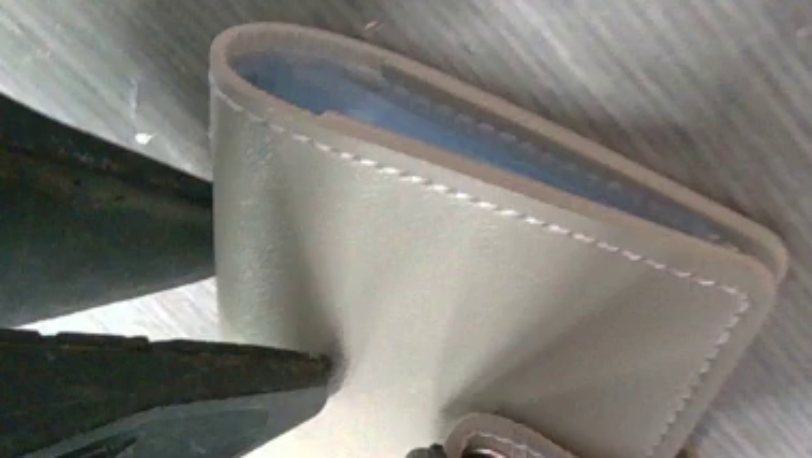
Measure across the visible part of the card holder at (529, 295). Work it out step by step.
Real size: about 7.1 cm
Opposite edges: (218, 249), (697, 421)
Apparent size = sqrt((697 - 218)^2 + (421 - 249)^2) = 509 px
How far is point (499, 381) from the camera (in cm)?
12.9
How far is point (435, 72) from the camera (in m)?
0.118
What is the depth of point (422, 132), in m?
0.114
